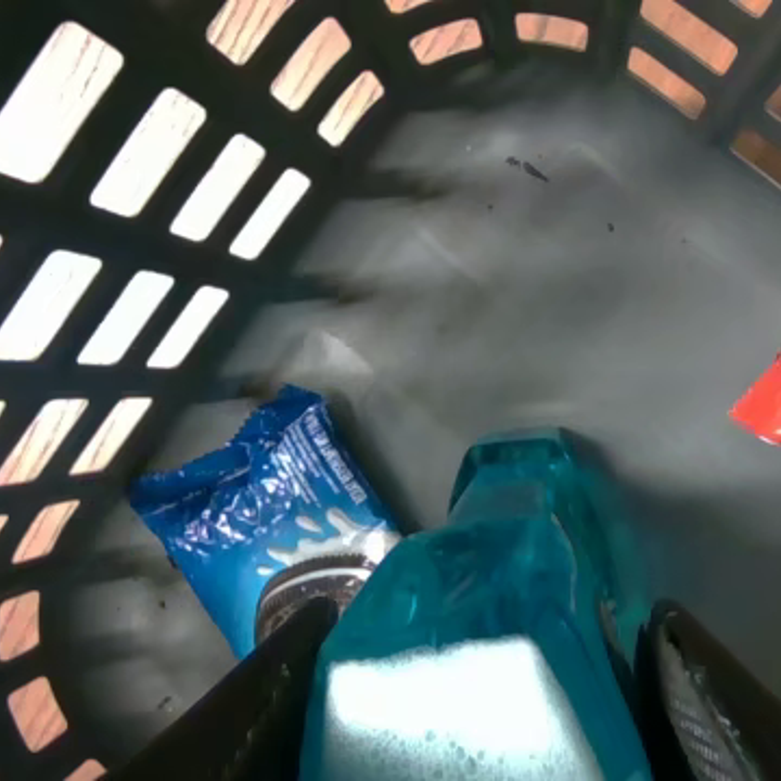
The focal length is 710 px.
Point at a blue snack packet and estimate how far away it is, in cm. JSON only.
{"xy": [267, 519], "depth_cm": 18.3}
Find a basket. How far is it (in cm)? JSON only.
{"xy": [493, 215], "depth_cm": 18.9}
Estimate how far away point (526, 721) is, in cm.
6.9
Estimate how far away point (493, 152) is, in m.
0.19
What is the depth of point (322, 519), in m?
0.18
